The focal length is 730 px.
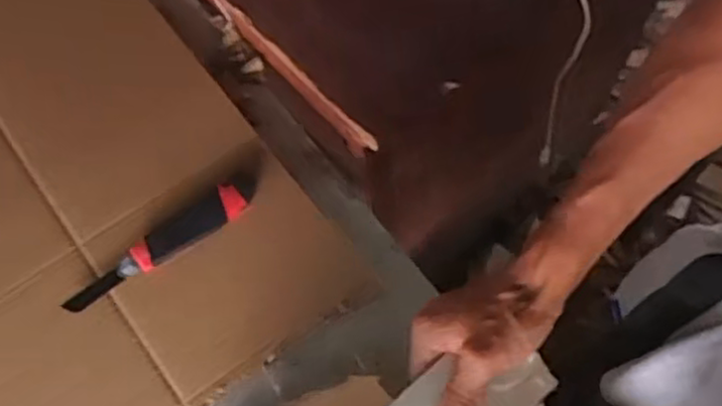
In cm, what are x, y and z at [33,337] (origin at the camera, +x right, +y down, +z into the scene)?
(-31.2, 12.9, 69.4)

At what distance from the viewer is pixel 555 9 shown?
0.81 meters

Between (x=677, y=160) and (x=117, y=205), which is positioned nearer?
(x=677, y=160)

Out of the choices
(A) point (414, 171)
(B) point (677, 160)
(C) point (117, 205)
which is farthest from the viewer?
(A) point (414, 171)

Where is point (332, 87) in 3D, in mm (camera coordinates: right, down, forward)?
(-31, -123, 780)

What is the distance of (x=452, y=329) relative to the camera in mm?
468

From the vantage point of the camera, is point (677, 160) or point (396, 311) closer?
point (677, 160)

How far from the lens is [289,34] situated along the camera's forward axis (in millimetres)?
795

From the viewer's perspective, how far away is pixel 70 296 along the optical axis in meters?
0.71

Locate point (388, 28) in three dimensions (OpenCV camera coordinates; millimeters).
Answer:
(31, -194, 816)

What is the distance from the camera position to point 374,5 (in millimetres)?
829

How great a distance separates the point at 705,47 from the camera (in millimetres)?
435

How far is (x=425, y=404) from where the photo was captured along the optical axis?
480 mm

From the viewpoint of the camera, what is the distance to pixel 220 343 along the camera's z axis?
2.287 ft

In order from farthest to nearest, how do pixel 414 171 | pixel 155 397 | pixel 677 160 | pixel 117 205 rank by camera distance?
pixel 414 171 → pixel 117 205 → pixel 155 397 → pixel 677 160

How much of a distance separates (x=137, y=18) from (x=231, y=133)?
19.4 centimetres

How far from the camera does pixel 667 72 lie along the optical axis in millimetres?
444

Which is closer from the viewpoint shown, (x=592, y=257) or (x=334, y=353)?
(x=592, y=257)

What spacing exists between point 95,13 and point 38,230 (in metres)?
0.26

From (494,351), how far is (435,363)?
0.06 meters

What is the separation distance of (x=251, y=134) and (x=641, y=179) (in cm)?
46.1

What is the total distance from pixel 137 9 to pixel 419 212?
0.46 m

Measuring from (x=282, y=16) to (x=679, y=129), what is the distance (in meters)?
0.48
